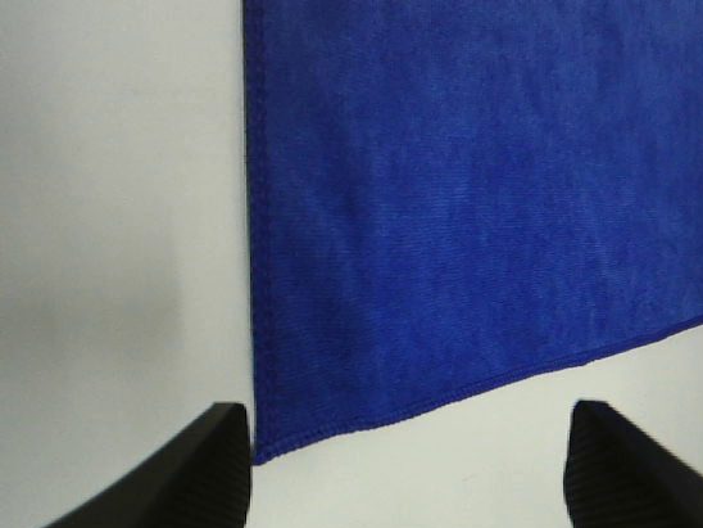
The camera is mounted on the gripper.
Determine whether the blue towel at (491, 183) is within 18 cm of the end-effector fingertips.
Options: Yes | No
Yes
